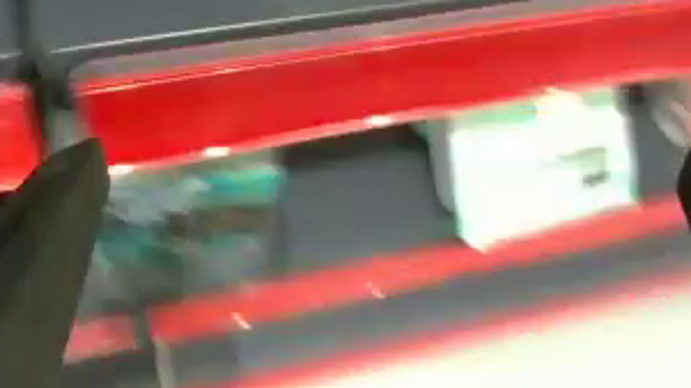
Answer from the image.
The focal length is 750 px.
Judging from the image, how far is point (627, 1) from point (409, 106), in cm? 9
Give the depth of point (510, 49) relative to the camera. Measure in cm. 29
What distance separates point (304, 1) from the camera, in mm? 270
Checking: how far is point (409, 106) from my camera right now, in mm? 294
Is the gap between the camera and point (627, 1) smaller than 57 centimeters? Yes
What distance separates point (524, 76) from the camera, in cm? 30
